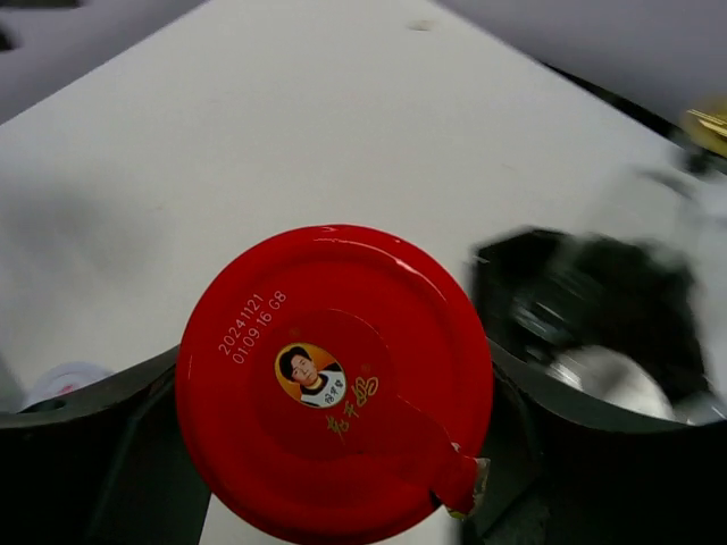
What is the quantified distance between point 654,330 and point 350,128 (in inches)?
15.37

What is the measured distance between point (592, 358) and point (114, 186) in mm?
522

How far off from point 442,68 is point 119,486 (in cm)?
62.3

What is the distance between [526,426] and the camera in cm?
7.8

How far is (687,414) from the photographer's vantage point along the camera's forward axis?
270 mm

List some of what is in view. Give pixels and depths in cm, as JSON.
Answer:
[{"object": "black tray", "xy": [569, 273], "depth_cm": 39.4}, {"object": "red lid", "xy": [336, 380], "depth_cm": 8.6}]

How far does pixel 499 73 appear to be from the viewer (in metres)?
0.586

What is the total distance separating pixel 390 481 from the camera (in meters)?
0.084

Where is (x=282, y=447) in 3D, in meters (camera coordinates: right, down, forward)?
(-0.016, 0.032, 0.085)

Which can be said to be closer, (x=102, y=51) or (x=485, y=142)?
(x=485, y=142)

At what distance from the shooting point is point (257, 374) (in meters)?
0.087

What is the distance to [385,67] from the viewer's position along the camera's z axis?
59.3cm

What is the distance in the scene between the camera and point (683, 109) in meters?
0.548

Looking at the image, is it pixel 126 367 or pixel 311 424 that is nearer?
pixel 311 424

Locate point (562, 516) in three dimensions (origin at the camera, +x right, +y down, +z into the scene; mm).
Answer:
(30, 36, 67)

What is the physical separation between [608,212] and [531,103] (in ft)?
0.573

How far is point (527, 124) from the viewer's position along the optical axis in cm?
54.8

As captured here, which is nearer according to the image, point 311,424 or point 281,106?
point 311,424
